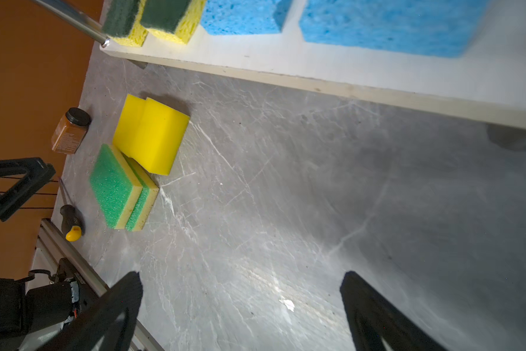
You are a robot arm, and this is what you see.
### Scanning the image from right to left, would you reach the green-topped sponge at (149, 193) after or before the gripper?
After

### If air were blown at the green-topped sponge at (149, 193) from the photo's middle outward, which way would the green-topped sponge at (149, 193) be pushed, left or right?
Left

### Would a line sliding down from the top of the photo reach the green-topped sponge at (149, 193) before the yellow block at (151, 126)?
No

